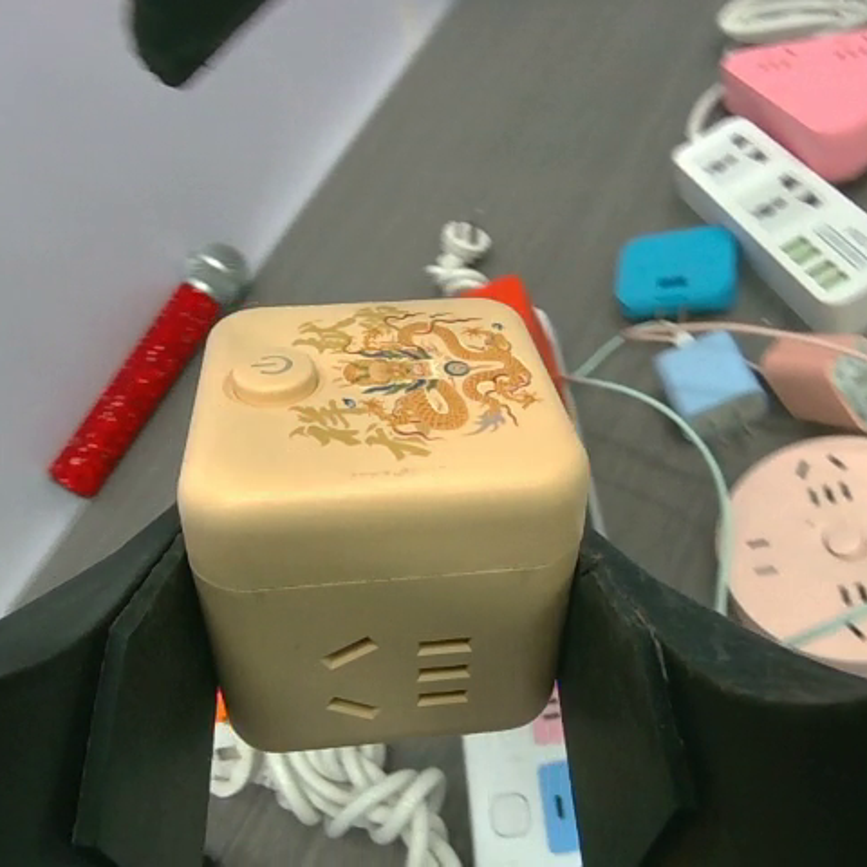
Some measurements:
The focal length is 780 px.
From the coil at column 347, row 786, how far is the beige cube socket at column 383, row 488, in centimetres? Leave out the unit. 29.9
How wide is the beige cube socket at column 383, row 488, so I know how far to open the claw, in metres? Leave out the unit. 0.054
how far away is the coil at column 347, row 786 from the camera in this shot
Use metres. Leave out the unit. 0.355
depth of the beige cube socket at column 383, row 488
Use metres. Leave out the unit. 0.100
